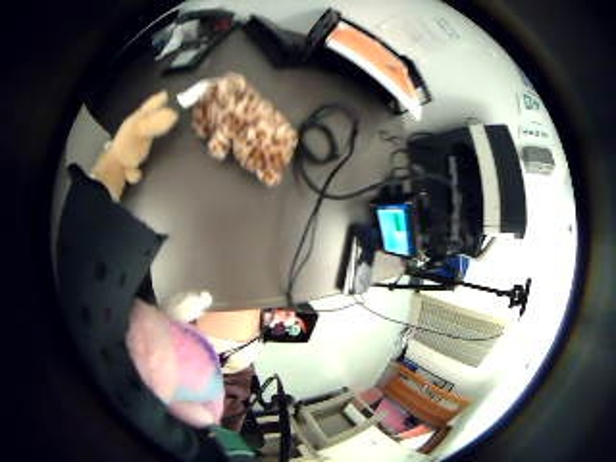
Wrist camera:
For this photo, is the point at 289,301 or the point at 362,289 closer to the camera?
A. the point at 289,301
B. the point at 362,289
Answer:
A
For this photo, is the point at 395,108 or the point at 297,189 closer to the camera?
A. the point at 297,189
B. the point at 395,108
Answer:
A
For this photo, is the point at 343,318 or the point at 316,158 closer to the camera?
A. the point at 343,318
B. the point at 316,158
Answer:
B
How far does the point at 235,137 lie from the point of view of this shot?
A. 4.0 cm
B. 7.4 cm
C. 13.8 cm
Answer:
C
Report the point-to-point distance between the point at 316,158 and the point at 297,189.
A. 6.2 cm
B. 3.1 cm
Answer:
A
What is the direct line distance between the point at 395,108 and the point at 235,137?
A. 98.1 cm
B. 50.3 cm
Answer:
B
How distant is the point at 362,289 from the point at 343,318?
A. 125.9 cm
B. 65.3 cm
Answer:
A
